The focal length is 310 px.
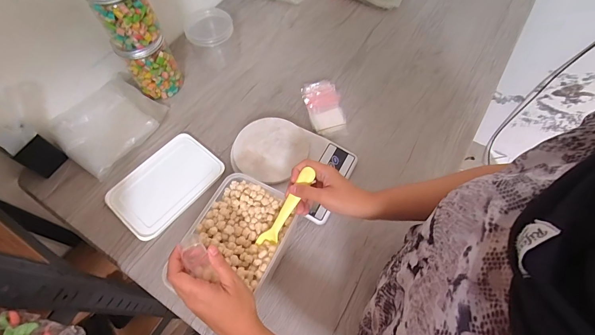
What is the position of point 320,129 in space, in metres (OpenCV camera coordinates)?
(0.045, -0.074, 0.606)

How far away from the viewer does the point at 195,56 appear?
0.705 metres

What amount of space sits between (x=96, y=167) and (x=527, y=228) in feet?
2.086

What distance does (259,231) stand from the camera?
1.487ft

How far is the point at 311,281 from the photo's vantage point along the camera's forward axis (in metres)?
0.488

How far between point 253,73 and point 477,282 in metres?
0.599

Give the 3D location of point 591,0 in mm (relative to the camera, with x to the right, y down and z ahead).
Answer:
(798, -455, 838)

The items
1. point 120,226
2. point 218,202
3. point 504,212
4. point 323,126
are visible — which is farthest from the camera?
point 323,126

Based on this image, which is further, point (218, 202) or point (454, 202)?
point (218, 202)

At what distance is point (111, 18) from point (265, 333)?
52.0 cm

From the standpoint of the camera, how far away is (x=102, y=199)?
22.00 inches

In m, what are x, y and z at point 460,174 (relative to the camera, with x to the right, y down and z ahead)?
(0.213, 0.010, 0.402)

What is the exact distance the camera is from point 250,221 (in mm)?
451

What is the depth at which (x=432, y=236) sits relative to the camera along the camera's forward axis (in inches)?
10.67

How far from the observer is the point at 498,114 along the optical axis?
1209 millimetres

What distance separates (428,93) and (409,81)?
1.90 inches

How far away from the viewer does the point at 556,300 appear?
0.152 m

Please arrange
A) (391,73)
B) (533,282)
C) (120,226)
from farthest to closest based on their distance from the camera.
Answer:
1. (391,73)
2. (120,226)
3. (533,282)

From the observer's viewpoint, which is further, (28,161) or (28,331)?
(28,161)

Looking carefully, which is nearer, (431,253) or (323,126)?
(431,253)

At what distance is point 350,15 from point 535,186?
0.693 m

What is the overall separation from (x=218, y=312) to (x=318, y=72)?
52.7 cm

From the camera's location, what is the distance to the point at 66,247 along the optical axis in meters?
0.748
